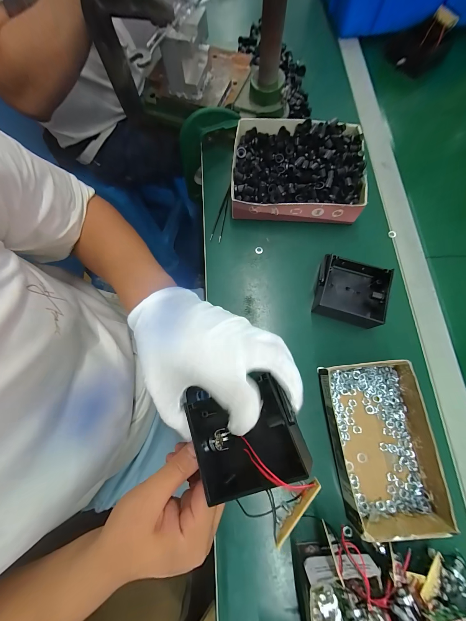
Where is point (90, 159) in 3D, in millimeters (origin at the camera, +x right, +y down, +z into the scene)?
(-372, -394, 599)

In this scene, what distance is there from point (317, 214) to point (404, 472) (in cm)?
36.1

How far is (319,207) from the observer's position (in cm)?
33.9

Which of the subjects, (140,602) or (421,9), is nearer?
(140,602)

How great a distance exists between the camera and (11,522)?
186 millimetres

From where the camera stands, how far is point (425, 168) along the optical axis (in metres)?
0.670

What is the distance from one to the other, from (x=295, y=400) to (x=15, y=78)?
2.010 ft

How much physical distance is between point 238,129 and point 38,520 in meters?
0.546

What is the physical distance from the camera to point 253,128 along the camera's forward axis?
386 mm

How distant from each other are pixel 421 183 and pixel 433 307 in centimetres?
61.2

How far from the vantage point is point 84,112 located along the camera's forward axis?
528 mm

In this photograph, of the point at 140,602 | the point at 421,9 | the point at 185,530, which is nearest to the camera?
the point at 185,530

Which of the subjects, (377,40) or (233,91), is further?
(377,40)

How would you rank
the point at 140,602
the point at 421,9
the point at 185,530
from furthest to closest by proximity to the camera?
1. the point at 421,9
2. the point at 140,602
3. the point at 185,530

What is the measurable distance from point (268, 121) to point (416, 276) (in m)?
0.341

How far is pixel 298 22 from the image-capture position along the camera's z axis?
497 mm

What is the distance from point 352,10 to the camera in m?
0.433

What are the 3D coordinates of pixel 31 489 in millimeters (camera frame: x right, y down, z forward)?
(-182, 162, 208)

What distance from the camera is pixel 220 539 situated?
0.894ft

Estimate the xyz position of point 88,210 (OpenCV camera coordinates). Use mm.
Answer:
(-196, -136, 312)

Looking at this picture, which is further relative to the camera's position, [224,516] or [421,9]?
[421,9]

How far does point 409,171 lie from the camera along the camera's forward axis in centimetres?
68.1

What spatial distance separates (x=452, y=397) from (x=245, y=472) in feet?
0.961
